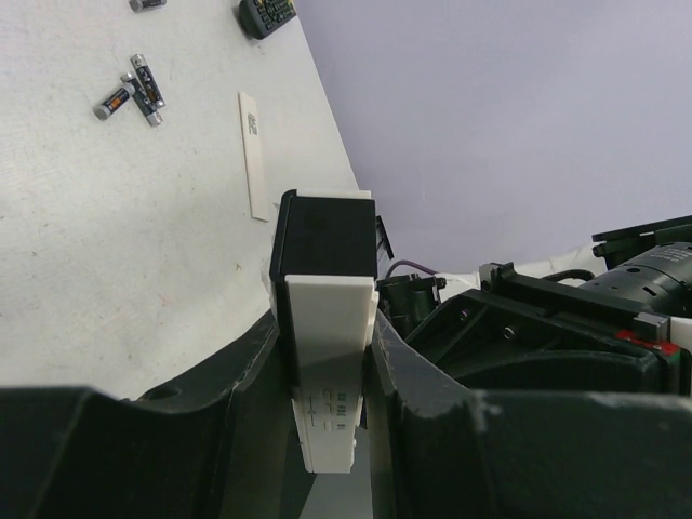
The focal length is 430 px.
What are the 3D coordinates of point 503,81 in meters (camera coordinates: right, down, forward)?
(0.258, -0.295, 0.682)

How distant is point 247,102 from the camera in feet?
1.608

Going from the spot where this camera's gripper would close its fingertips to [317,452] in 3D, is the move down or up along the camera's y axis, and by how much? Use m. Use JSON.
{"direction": "down", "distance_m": 0.063}

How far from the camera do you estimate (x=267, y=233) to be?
0.478 metres

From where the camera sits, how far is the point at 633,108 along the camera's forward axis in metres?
0.658

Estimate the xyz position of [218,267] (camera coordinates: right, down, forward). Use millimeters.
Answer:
(-115, 3, 392)

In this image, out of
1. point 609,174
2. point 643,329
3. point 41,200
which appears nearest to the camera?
point 643,329

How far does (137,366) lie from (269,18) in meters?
0.462

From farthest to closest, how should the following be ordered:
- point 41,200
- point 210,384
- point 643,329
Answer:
point 41,200
point 643,329
point 210,384

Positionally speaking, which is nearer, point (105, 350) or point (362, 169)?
point (105, 350)

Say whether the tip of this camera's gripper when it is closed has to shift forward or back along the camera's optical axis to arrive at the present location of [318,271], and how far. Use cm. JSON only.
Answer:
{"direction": "back", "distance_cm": 6.0}

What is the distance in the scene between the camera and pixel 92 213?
0.286 m

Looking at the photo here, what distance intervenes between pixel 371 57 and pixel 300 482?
644mm

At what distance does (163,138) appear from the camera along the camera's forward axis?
14.18 inches

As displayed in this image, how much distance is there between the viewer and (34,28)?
0.274 meters

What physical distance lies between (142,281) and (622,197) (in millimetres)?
756

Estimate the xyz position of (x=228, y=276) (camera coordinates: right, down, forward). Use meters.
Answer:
(-0.109, 0.011, 0.402)

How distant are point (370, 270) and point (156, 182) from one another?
306 mm

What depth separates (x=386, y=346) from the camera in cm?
10.1

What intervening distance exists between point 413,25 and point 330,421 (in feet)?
2.292

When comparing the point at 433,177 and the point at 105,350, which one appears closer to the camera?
the point at 105,350

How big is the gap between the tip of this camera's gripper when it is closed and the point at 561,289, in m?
0.114

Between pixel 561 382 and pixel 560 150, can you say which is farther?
pixel 560 150

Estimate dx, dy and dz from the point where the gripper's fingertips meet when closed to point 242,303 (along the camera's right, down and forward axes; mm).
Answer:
(-93, 21, 264)

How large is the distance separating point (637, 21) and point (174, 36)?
2.087 ft

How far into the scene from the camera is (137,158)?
1.083 feet

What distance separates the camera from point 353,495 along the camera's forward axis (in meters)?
0.506
